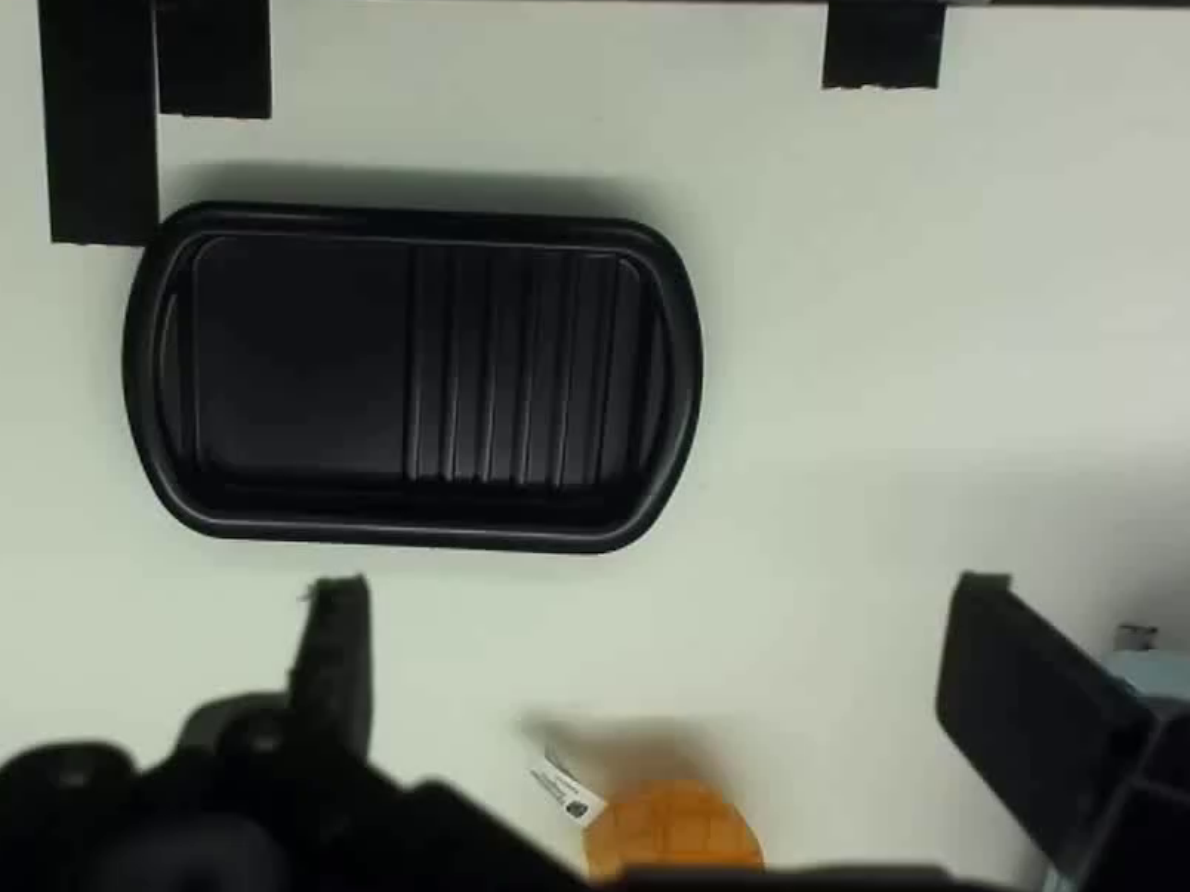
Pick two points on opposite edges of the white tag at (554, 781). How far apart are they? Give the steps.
True size ≈ 4.4 cm
Edges: (532, 761), (595, 817)
Apparent size = √((595 - 532)² + (817 - 761)²) = 84 px
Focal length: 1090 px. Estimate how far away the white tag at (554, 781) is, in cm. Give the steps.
Depth = focal length · true size / apparent size = 1090 · 4.4 / 84 = 57.1 cm
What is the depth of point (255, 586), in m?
0.55
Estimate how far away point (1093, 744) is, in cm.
12.5
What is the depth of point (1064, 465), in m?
0.52
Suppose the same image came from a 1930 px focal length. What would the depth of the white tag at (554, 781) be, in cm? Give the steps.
Depth = focal length · true size / apparent size = 1930 · 4.4 / 84 = 101.1 cm
